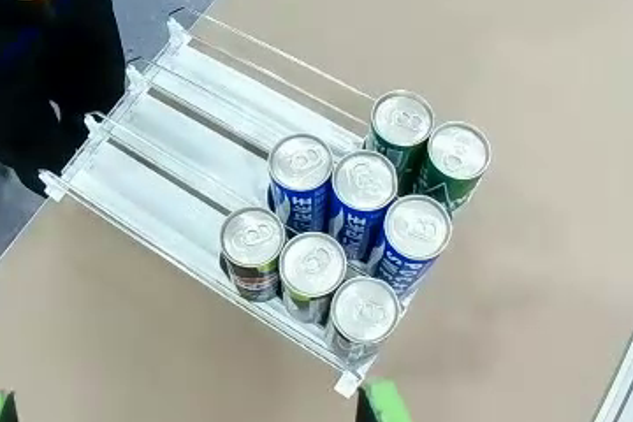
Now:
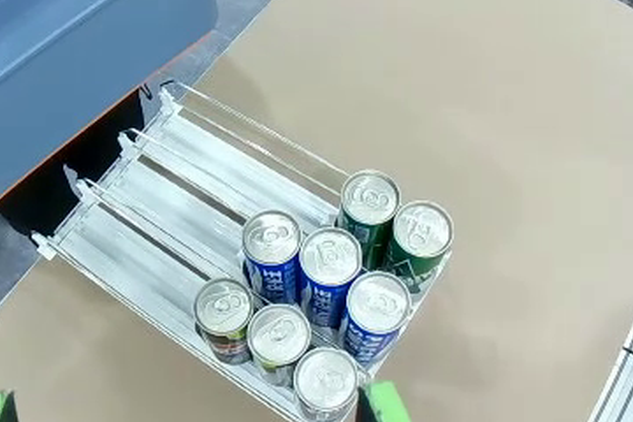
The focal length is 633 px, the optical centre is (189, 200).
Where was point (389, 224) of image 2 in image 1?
[423, 145]
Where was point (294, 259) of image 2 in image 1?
[325, 184]
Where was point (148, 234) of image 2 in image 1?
[162, 169]
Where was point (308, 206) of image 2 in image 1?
[330, 136]
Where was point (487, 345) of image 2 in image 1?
[519, 276]
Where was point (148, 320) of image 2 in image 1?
[166, 259]
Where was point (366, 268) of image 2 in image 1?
[400, 192]
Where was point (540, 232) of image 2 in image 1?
[566, 160]
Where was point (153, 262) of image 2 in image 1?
[169, 198]
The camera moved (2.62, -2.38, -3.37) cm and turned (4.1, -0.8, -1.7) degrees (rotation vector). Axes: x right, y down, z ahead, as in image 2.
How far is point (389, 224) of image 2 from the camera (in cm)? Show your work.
Same point in image 1: (423, 145)
Lens distortion: too large to triangulate
Depth ≈ 52.4 cm
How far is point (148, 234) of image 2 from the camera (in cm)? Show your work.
Same point in image 1: (162, 169)
Lens distortion: small
Without the rotation = (162, 169) rotated by (-4.1, 0.8, 1.7) degrees = (171, 214)
Parallax in x = 171 - 148 = 23 px
Pixels from centre = 171 - 189 = -18 px
Depth = (focal length * move right - pixels from centre * move ahead) / parallax = (633 * 2.62 - (-18) * (-3.37)) / 23 = (1658.46 - 60.66) / 23 = 1597.8 / 23 = 69.5 cm
